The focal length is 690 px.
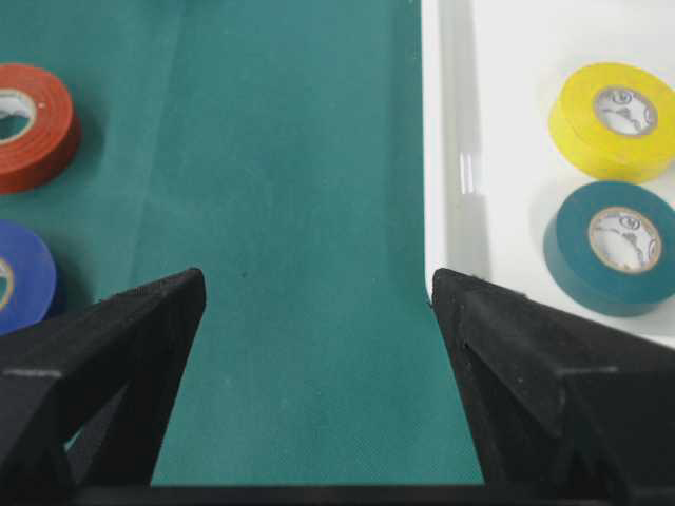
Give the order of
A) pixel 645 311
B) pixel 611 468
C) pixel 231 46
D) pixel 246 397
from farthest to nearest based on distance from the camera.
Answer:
1. pixel 231 46
2. pixel 645 311
3. pixel 246 397
4. pixel 611 468

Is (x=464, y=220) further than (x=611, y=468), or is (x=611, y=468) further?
(x=464, y=220)

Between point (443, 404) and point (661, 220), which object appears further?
point (661, 220)

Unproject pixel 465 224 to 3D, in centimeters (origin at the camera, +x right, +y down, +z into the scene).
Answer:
(7.0, -2.1, 36.3)

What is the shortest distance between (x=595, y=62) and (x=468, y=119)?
0.100 metres

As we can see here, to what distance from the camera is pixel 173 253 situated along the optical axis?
34.3 centimetres

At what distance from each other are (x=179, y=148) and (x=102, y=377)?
0.289m

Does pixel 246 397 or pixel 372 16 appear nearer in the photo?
pixel 246 397

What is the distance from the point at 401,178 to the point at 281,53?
11.3 cm

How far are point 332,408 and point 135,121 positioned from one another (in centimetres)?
19.4

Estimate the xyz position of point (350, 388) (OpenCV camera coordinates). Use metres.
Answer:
(0.008, 0.058, 0.316)

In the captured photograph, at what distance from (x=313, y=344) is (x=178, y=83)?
17.8 centimetres

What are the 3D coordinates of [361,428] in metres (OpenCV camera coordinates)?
(0.013, 0.074, 0.308)

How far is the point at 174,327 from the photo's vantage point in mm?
134

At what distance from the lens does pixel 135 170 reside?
366mm

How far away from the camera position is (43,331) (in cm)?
10.6

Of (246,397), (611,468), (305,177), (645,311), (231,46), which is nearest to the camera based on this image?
(611,468)

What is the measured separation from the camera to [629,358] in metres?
0.093

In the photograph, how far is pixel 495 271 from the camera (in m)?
0.352

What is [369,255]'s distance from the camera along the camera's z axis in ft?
1.150

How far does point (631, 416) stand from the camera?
7.9 cm

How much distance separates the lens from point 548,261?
0.352m

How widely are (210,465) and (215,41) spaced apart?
0.825ft
